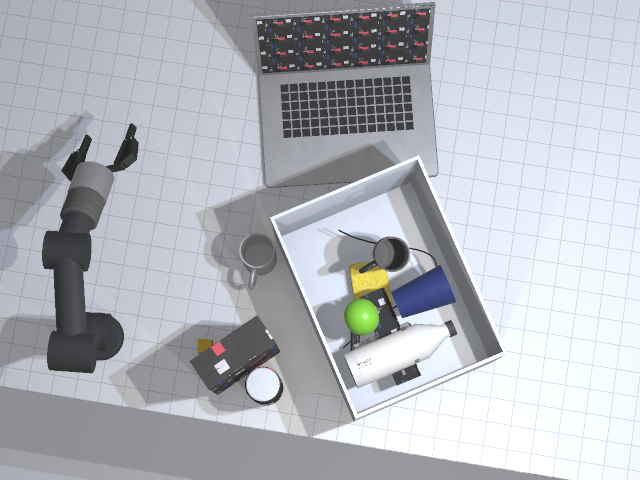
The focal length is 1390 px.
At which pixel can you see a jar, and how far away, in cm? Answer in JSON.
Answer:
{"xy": [264, 386], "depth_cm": 258.7}

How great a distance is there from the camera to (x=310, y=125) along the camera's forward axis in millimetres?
2804

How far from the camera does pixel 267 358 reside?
8.842 feet

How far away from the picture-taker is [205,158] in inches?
110.51

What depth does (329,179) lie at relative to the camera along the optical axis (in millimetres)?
2786

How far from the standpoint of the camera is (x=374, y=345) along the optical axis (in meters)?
2.587

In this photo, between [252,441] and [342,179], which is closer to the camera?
[342,179]

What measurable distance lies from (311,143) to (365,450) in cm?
92.4

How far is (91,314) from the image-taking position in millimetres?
2602

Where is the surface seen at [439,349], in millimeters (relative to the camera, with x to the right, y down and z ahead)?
(236, 216, 2739)

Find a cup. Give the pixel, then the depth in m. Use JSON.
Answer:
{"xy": [424, 293], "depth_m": 2.588}

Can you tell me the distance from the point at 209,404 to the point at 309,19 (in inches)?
30.47

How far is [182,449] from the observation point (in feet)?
11.099

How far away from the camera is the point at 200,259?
2775 millimetres

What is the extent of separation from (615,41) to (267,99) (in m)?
0.721

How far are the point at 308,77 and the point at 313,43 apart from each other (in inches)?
4.43

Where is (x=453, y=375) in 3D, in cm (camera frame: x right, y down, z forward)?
(24.2, 24.5, 251.5)

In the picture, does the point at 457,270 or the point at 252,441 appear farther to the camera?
the point at 252,441

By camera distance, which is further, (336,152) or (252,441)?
(252,441)
